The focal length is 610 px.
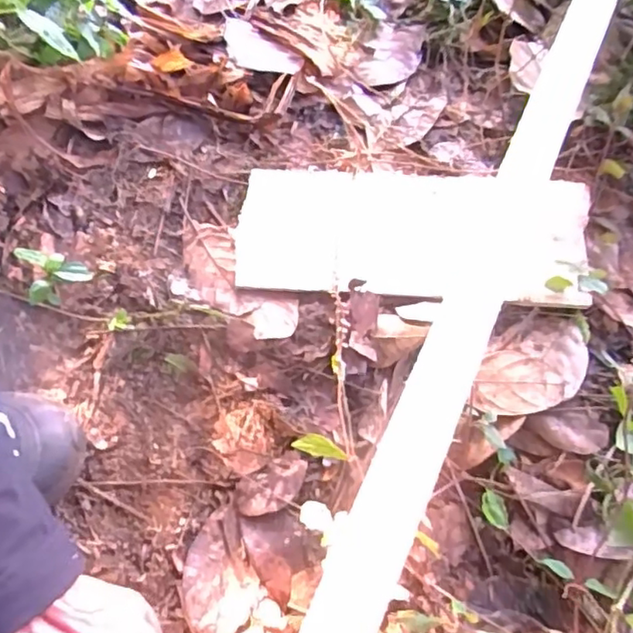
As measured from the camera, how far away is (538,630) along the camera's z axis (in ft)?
1.404

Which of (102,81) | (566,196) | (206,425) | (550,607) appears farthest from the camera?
(102,81)

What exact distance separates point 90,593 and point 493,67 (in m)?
0.611

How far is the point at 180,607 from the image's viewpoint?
1.462 feet

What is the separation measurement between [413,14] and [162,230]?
1.249 ft

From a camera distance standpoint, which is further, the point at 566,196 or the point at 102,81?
the point at 102,81

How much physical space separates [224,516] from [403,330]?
208 millimetres

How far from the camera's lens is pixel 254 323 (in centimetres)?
52.7

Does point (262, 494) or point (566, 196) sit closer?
point (262, 494)

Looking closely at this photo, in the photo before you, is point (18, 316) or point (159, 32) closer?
point (18, 316)

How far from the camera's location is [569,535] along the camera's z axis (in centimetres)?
45.4

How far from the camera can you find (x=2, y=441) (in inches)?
14.22

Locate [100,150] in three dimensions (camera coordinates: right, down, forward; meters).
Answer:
(-0.222, -0.171, 0.630)

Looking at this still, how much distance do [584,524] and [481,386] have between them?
0.409 feet

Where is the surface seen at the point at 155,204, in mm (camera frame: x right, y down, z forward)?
(-159, -110, 603)

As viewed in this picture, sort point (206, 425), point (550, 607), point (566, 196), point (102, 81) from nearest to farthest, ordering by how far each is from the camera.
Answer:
1. point (550, 607)
2. point (206, 425)
3. point (566, 196)
4. point (102, 81)

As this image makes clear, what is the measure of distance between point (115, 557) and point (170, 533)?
4.3cm

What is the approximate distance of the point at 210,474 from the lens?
0.490m

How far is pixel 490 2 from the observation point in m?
0.678

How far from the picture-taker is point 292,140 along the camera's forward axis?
623 millimetres

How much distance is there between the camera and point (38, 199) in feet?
1.939

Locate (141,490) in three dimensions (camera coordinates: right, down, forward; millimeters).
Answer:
(-140, 139, 489)

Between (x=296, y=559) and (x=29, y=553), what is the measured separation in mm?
189
